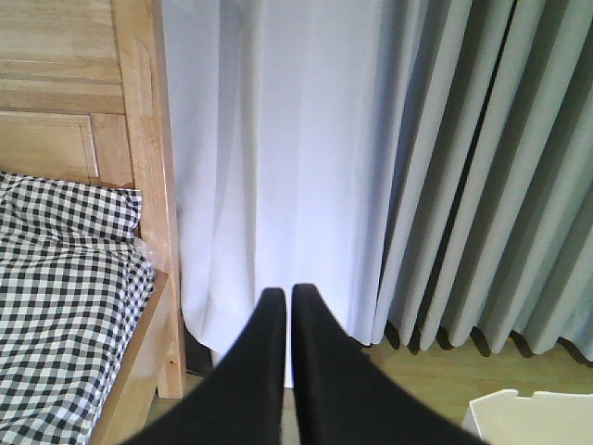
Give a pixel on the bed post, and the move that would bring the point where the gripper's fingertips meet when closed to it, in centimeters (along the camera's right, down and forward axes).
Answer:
(149,185), offset (-26.1, -6.6, 76.3)

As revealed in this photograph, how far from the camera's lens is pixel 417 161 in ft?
3.49

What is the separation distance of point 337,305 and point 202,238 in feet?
1.17

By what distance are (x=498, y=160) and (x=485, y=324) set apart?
0.53 metres

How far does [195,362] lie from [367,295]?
488 millimetres

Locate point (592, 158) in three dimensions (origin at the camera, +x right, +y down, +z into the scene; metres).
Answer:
(0.727, -0.110, 1.094)

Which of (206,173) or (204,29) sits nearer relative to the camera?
(204,29)

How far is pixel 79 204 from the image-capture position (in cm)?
85.5

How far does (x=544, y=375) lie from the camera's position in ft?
4.34

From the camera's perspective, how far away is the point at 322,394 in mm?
71

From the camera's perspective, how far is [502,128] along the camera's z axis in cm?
103.4

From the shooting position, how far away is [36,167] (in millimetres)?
878

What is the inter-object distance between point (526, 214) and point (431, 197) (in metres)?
0.26

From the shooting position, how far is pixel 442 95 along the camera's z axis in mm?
998

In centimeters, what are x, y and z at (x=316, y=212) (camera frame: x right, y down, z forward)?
(6.8, 1.9, 100.8)

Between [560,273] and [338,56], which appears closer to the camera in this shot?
[338,56]

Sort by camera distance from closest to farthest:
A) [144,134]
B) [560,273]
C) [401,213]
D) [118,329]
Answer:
[118,329] → [144,134] → [401,213] → [560,273]

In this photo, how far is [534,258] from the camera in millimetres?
1188
